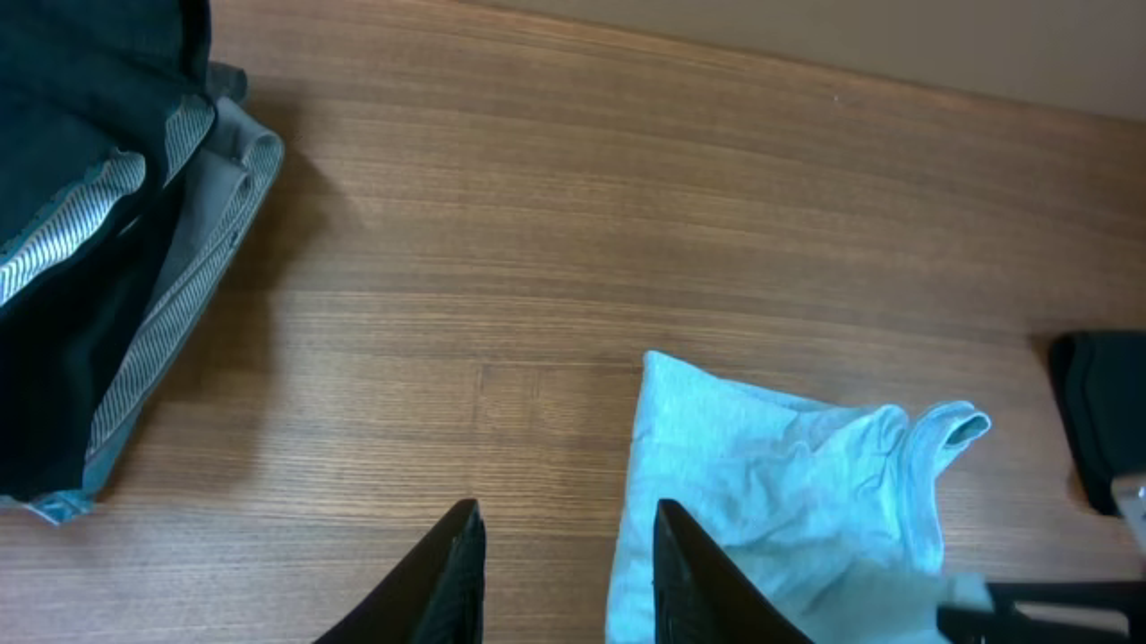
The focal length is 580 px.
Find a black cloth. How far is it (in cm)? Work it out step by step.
Location: (1096, 356)
Edges: (1097, 331), (1097, 508)
Apparent span = 508 - 331 = 177 px
Actual span: about 13.3 cm
Depth = focal length * actual span / apparent span = 580 * 13.3 / 177 = 43.6 cm
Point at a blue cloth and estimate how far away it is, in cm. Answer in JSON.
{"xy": [801, 474], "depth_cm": 34.3}
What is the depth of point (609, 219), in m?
0.42
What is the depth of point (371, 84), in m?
0.41
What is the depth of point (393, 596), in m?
0.06
